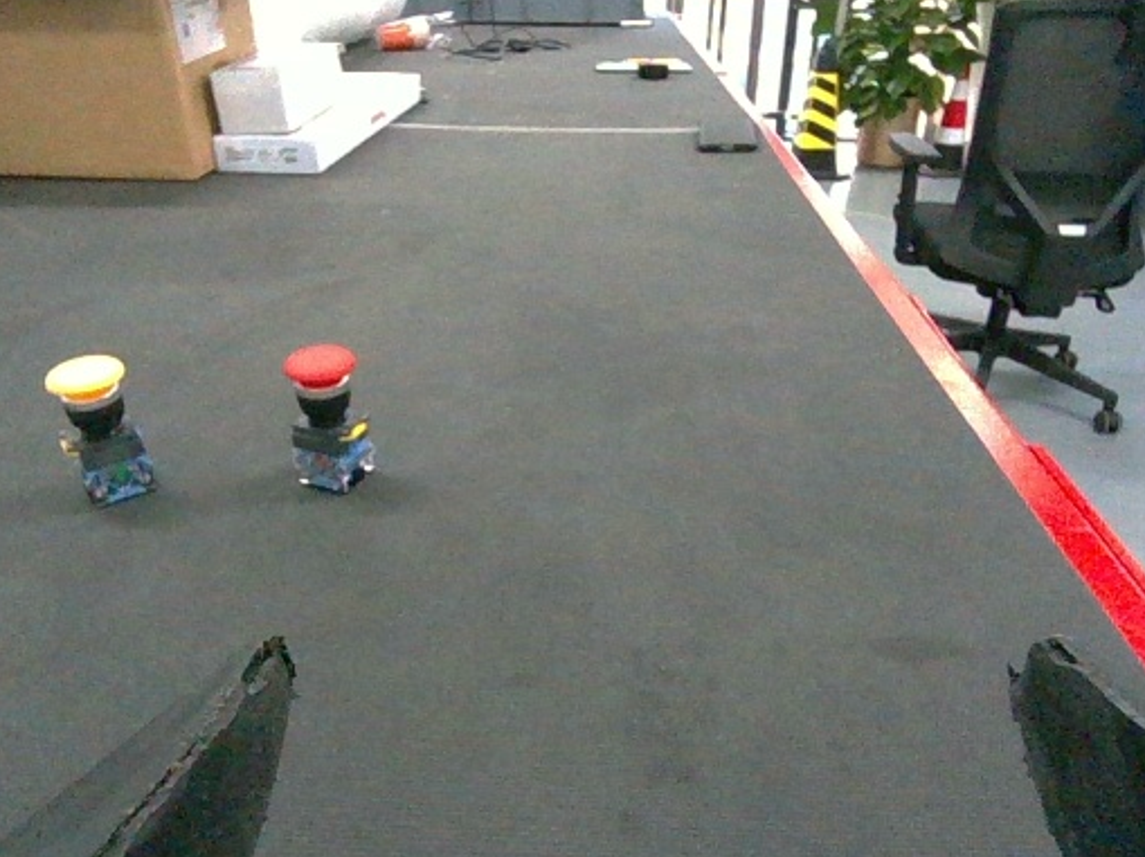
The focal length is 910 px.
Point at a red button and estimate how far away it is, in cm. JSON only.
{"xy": [318, 365], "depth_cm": 48.8}
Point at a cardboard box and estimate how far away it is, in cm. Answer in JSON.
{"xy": [374, 95], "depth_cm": 141.4}
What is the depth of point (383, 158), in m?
1.242
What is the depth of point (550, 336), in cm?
73.4
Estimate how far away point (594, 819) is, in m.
0.337
